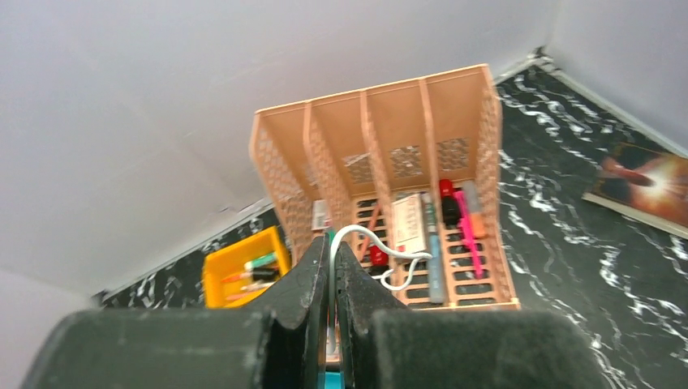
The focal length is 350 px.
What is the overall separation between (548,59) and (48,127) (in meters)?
0.963

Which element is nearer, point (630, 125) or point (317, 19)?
point (317, 19)

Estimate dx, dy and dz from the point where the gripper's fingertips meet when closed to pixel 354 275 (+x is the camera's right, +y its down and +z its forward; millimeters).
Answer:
(7, 4, -51)

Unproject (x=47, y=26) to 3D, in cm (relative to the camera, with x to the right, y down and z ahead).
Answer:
(-35.5, -21.0, 42.4)

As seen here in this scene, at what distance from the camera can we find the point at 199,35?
502mm

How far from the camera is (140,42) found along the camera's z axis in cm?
47.7

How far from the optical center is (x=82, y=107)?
50.3cm

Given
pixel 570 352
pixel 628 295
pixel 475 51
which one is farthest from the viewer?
pixel 475 51

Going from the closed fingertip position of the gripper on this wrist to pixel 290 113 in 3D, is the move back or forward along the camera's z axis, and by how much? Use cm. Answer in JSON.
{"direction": "forward", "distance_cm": 37.1}

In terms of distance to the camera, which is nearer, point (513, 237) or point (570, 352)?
point (570, 352)

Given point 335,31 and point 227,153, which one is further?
point 227,153

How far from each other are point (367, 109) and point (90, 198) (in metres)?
0.505

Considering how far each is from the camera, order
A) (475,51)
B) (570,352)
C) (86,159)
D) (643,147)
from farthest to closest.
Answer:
1. (475,51)
2. (643,147)
3. (86,159)
4. (570,352)

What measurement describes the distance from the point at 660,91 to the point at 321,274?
31.55 inches

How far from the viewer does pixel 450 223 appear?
0.631 metres

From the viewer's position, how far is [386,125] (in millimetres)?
538

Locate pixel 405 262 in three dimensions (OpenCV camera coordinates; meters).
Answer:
(0.118, 0.114, 0.612)

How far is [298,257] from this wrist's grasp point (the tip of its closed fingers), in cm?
46.4

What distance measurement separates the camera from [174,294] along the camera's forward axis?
2.357 ft

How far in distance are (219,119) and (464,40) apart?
503 mm

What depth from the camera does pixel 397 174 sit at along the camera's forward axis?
64.7cm

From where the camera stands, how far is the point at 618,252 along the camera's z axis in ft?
1.765

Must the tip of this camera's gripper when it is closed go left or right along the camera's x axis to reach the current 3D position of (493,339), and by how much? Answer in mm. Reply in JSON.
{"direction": "right", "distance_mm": 17}

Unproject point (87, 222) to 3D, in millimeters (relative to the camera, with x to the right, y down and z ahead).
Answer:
(-461, 45, 639)

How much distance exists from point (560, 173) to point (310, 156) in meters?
0.468

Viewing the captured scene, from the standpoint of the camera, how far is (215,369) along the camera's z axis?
0.100 ft

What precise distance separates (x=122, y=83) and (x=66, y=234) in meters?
0.327
